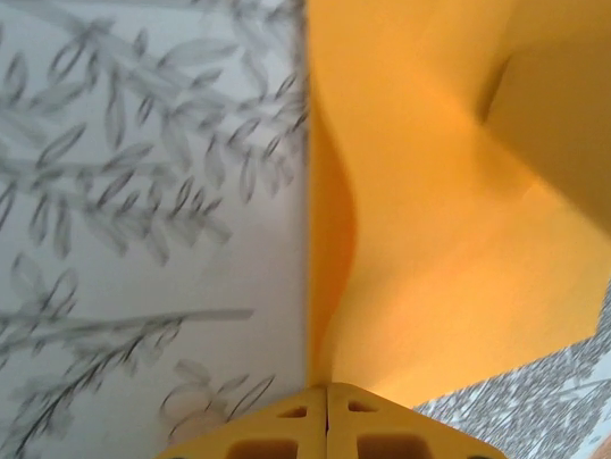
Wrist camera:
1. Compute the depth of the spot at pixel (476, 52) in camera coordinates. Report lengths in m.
0.08
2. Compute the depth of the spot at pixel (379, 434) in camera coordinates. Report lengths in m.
0.07
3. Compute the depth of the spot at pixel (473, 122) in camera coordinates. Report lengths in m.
0.08
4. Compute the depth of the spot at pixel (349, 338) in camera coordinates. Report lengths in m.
0.09
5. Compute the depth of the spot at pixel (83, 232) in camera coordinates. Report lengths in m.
0.06
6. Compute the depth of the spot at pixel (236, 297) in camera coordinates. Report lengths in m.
0.08
